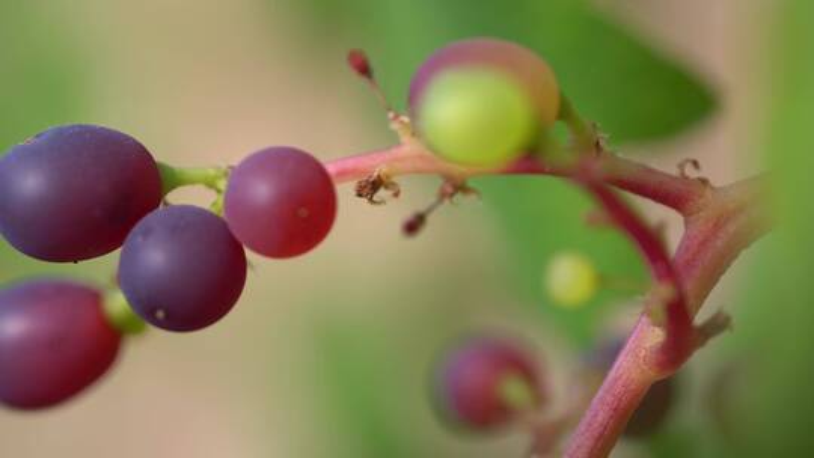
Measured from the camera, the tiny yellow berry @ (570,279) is 124 millimeters away.
